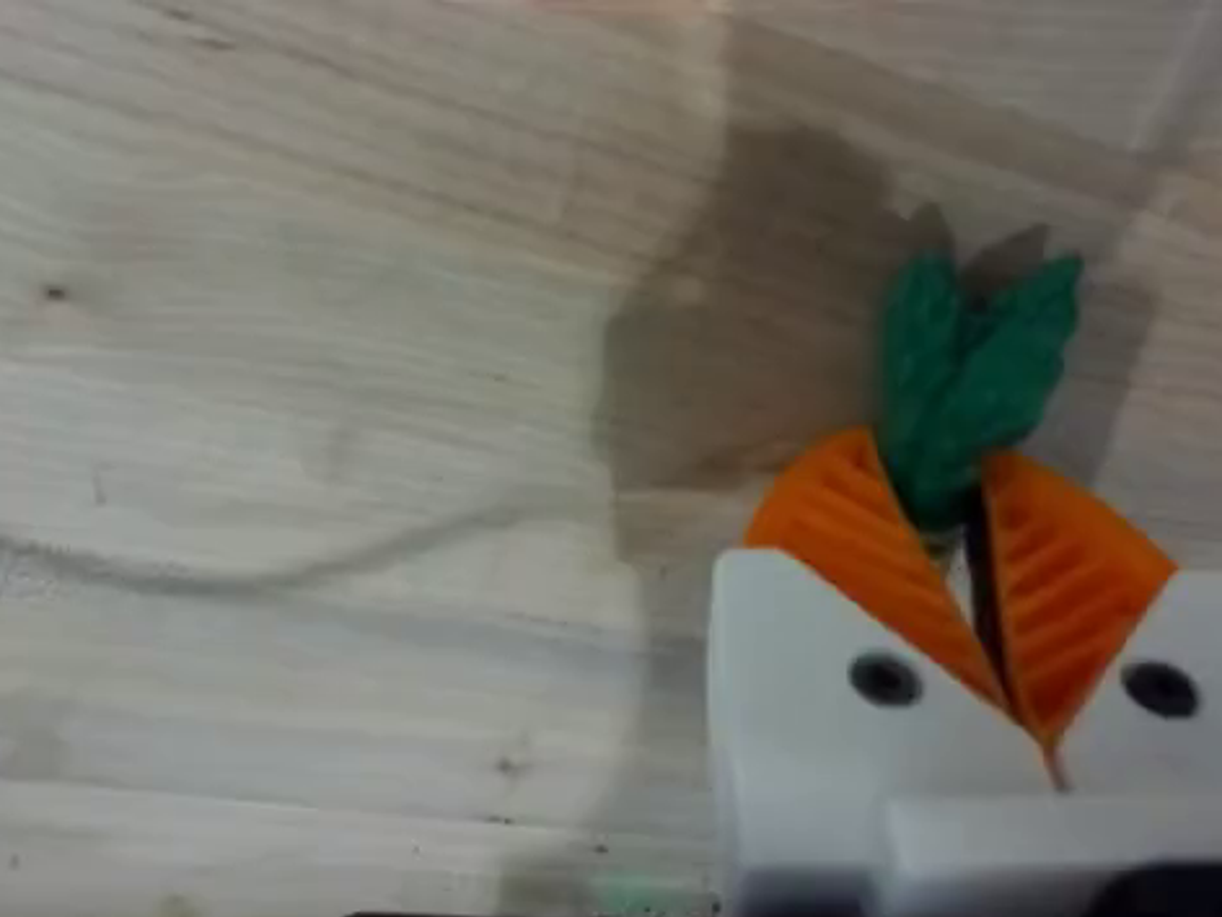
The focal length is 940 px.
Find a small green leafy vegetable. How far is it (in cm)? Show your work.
Location: (964, 376)
Endpoints: (882, 390), (1050, 395)
Span in pixels = √((1050 − 882)² + (395 − 390)²) = 168 px
Real span ≈ 3.2 cm
Depth = focal length × real span ÷ span in pixels = 940 × 3.2 ÷ 168 = 17.9 cm
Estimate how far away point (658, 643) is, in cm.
22.7
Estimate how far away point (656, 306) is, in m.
0.178
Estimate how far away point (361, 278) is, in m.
0.170
